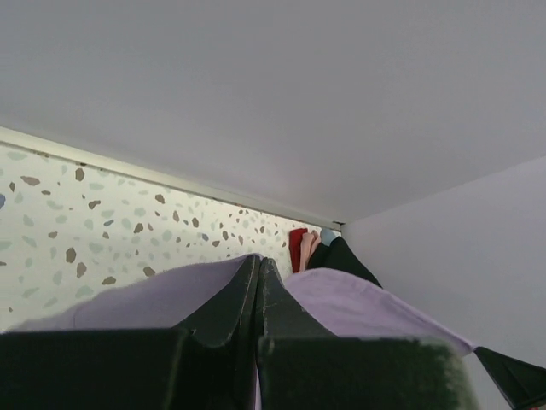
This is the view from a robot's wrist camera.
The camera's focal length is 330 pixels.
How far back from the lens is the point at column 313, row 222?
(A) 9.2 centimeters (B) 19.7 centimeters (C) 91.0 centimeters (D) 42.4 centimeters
(C) 91.0 centimeters
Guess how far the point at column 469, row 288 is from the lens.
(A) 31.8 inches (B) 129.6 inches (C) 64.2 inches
(A) 31.8 inches
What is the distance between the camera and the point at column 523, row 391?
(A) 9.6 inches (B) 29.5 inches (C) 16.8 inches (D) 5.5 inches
(C) 16.8 inches
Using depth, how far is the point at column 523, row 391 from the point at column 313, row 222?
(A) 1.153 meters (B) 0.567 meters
(B) 0.567 meters
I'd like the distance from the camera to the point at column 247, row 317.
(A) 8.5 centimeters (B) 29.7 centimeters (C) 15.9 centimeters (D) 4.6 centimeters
(A) 8.5 centimeters
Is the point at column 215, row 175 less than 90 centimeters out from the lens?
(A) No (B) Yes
(B) Yes
